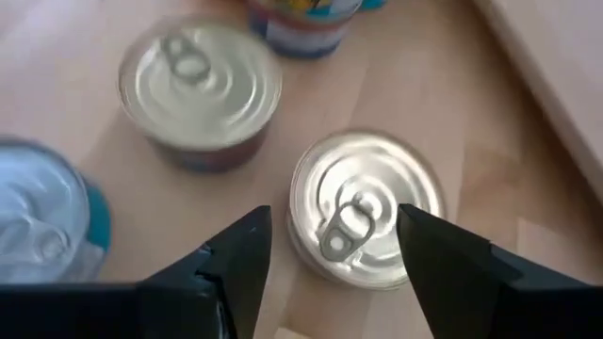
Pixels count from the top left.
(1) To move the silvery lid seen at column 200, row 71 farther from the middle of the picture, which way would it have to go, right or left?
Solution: Left
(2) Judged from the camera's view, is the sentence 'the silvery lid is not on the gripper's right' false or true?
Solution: True
